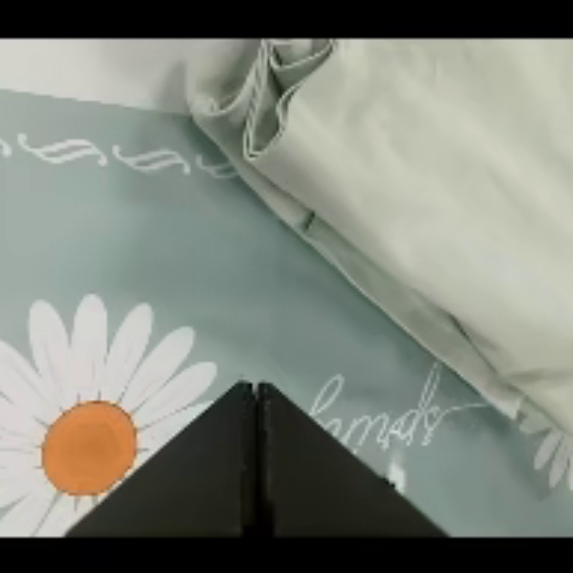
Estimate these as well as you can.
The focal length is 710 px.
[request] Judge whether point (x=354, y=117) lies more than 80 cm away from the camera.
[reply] no
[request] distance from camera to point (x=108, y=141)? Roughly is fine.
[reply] approx. 10 in
